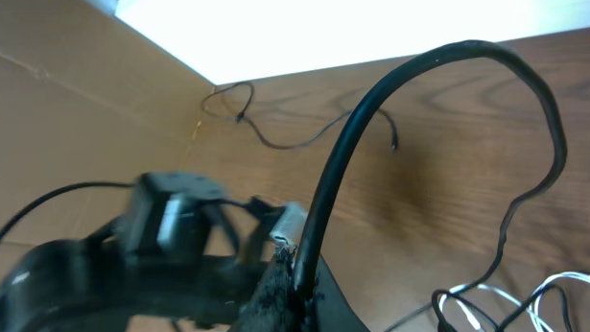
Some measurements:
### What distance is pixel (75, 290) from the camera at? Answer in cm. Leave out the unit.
20.7

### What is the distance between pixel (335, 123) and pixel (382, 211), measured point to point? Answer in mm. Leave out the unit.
228

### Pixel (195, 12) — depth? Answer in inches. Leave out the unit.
27.8

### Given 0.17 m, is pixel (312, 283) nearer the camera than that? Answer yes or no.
Yes.

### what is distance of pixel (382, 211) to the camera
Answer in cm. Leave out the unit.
54.2

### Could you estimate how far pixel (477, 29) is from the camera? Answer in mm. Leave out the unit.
512

